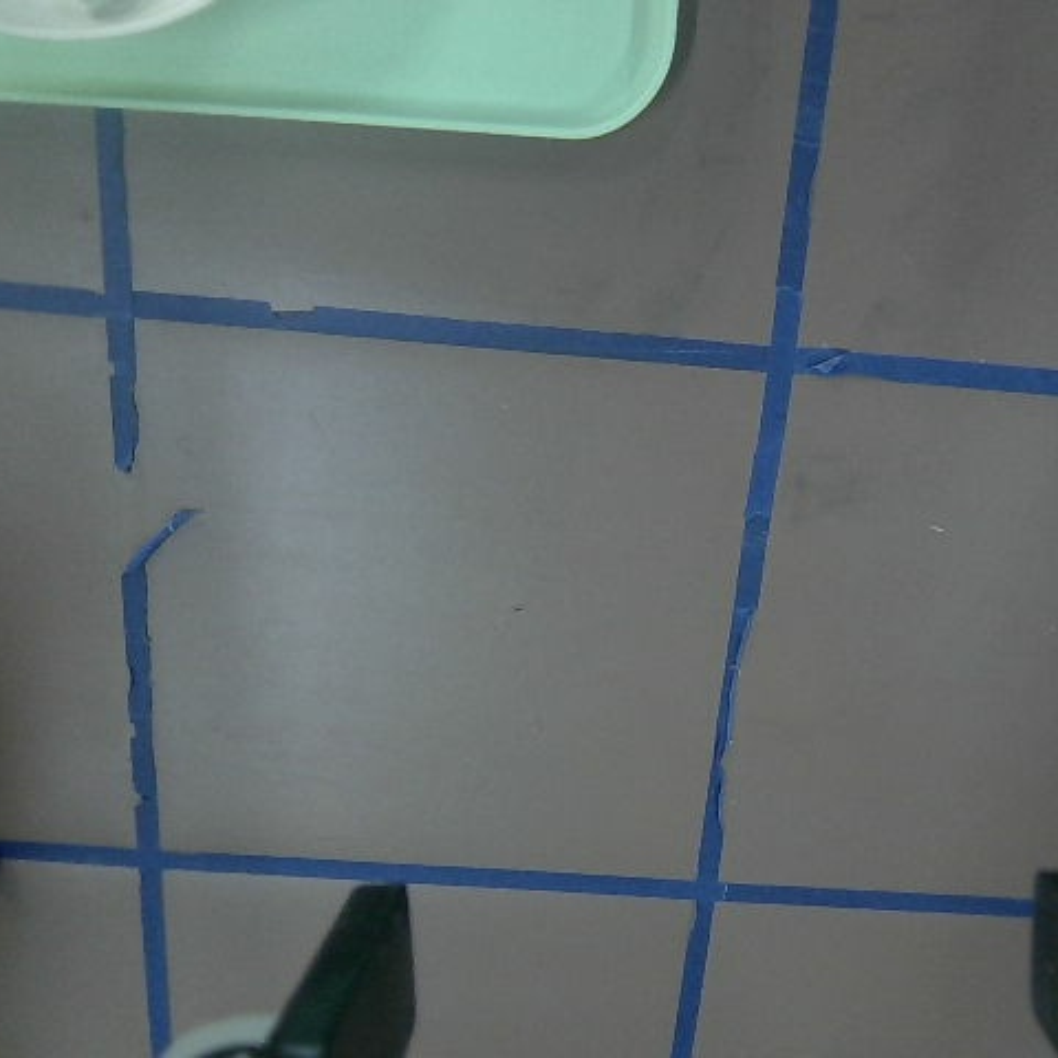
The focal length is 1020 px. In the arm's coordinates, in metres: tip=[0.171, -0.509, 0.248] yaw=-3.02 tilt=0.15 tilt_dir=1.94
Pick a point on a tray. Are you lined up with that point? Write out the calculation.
Tray: pixel (514, 67)
Going straight down, the gripper lands at: (649, 524)
Gap right in the image ≈ -0.042 m
Gap up in the image ≈ 0.165 m
Image right, in the arm's axes = (cos(yaw), sin(yaw)) = (cos(-3.02), sin(-3.02)) = (-0.993, -0.121)
Image up, in the arm's axes = (-sin(yaw), cos(yaw)) = (0.121, -0.993)
Move = gap right * image right + gap up * image up = -0.042 * (-0.993, -0.121) + 0.165 * (0.121, -0.993) = (0.062, -0.159) m
Target = tip + move = (0.171, -0.509) + (0.062, -0.159) = (0.233, -0.668) m
Distance to move = sqrt(0.062^2 + (-0.159)^2) = 0.171 m
Lined up (within 0.02 m)? 0.171 >= 0.02, so no
